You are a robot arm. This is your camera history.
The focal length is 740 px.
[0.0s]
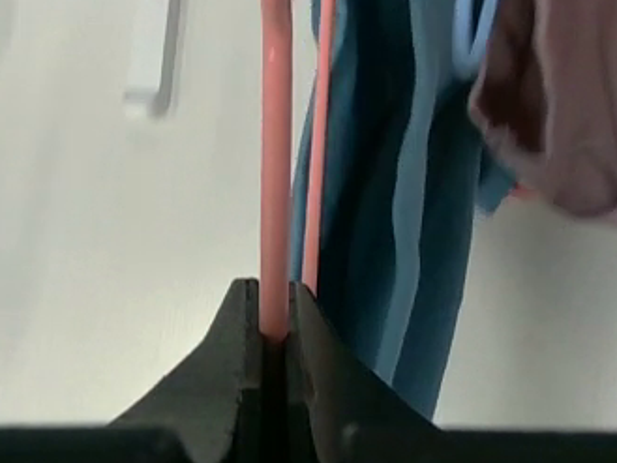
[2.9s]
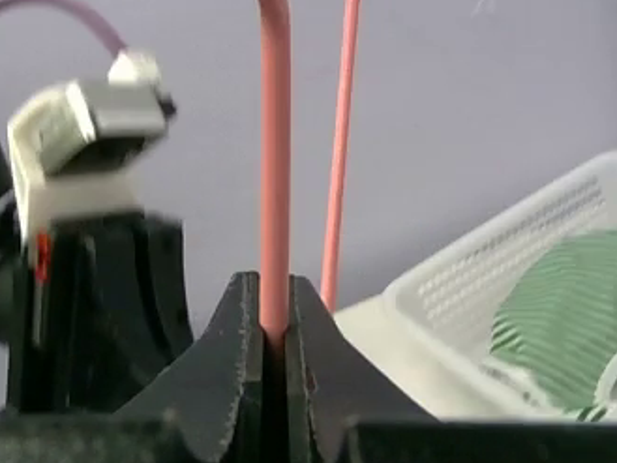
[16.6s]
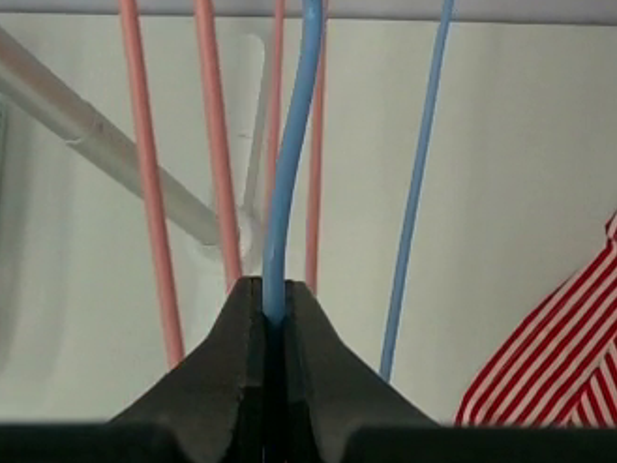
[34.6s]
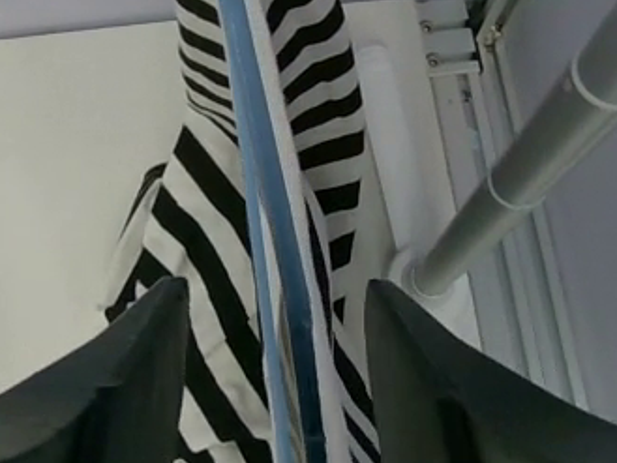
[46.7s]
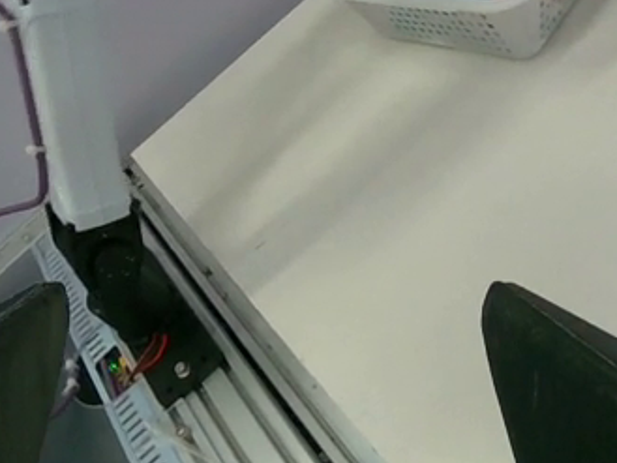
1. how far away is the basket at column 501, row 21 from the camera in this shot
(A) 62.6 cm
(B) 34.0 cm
A
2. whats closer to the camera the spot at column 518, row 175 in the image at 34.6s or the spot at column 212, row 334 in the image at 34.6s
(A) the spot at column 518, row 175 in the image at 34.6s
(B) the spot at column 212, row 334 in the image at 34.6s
A
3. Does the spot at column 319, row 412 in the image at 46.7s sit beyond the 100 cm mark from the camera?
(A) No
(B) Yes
A
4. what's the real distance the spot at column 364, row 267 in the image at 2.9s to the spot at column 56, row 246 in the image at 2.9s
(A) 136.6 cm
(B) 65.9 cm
B
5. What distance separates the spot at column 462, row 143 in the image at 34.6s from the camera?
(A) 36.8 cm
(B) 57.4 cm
B
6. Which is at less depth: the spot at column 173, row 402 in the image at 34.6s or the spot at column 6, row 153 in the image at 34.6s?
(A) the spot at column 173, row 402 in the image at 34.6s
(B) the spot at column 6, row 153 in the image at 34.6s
A
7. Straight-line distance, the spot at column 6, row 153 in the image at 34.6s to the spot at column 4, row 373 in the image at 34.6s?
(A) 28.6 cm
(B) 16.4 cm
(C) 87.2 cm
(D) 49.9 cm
B
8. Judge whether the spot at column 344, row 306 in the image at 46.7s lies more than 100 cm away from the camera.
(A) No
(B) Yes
A
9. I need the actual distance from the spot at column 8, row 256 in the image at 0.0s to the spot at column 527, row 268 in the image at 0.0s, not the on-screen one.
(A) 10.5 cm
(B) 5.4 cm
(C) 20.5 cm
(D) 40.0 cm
D
